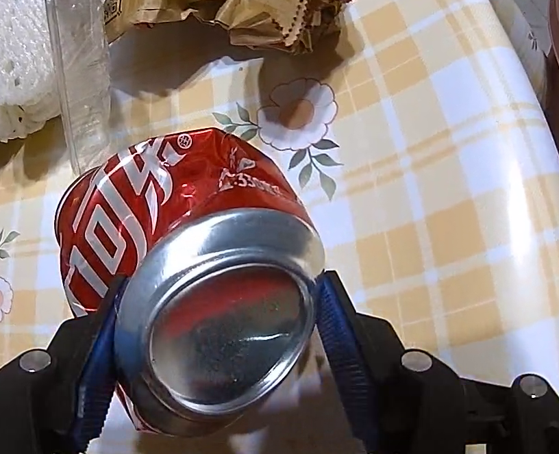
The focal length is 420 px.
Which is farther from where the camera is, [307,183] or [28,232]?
[28,232]

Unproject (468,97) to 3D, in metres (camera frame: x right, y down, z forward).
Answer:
(0.075, -0.048, 0.148)

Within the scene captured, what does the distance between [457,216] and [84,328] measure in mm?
125

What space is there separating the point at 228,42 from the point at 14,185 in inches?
6.12

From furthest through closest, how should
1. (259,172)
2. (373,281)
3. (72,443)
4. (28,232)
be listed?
(28,232) > (373,281) > (259,172) > (72,443)

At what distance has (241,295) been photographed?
3.93 inches

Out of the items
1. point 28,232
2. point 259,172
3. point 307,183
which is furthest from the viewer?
point 28,232

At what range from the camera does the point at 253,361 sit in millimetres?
107

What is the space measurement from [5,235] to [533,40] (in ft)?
1.16

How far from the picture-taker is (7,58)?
15.9cm

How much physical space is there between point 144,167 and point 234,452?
0.12 metres

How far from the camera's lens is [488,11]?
0.15 meters

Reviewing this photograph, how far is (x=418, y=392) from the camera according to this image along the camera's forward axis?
74mm

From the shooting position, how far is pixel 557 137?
25.4 centimetres

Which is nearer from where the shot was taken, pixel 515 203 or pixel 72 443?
pixel 72 443

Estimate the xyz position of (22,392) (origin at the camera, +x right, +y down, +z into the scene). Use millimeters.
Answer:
(-46, 32, 63)

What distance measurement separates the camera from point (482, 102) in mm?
145

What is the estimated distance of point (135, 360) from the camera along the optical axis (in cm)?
9.2

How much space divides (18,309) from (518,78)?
0.859 feet

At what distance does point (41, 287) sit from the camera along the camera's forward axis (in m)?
0.19

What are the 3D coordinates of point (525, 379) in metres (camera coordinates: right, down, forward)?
(0.052, 0.033, 0.074)

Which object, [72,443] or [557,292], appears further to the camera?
[557,292]

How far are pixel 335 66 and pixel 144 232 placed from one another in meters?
0.12
